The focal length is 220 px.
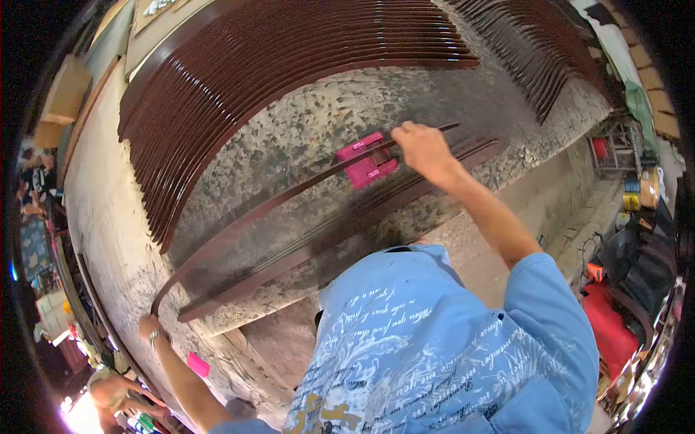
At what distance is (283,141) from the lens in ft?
1.661

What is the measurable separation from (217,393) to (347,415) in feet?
2.915

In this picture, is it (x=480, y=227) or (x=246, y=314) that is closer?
(x=480, y=227)

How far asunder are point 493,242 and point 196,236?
2.368 ft

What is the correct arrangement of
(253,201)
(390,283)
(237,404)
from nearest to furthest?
(390,283)
(253,201)
(237,404)

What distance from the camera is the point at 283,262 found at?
54.5 centimetres

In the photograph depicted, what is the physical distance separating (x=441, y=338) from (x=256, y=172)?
0.527 m

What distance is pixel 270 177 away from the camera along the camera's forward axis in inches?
20.34

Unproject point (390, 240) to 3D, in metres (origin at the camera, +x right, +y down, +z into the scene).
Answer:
(0.097, 0.033, 0.551)

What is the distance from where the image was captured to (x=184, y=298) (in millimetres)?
558

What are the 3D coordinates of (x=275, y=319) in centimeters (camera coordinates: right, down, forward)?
(-52.0, 62.6, 135.7)

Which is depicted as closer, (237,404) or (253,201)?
(253,201)

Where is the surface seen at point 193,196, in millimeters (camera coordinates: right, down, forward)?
(-454, -89, 517)

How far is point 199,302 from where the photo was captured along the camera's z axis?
565 mm

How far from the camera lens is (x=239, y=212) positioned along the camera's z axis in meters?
0.525

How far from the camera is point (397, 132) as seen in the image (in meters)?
0.398

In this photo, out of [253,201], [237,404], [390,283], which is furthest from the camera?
[237,404]

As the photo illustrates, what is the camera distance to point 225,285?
54.9 cm

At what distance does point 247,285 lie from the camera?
21.60 inches

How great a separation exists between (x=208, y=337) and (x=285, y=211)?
0.536m

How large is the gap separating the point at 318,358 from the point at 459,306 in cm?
19.7

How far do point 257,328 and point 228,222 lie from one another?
1.233 metres
